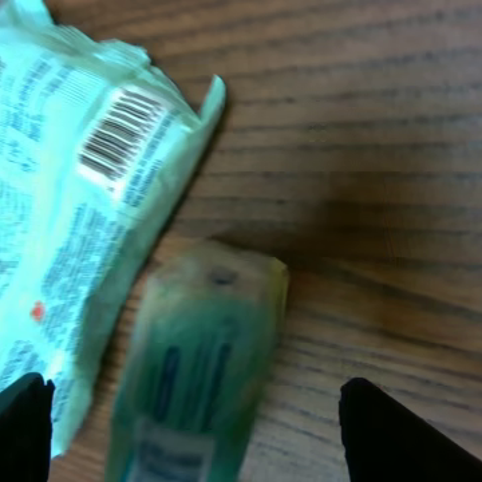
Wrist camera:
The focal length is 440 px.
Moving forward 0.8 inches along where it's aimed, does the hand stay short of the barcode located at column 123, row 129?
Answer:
Yes.
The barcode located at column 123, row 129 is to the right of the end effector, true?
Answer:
No.
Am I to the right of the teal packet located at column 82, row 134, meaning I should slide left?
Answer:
Yes.
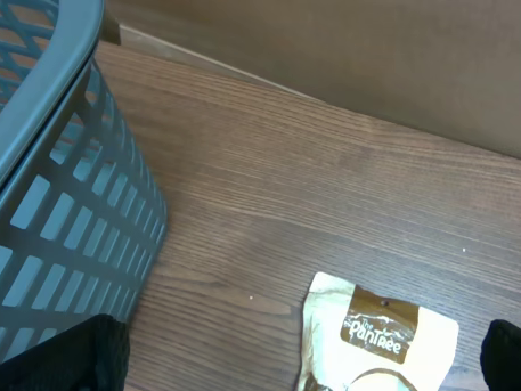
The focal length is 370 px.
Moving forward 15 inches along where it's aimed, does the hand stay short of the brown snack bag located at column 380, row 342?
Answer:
No.
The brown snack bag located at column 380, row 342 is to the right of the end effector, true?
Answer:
Yes.
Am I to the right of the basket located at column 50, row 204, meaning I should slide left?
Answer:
Yes.
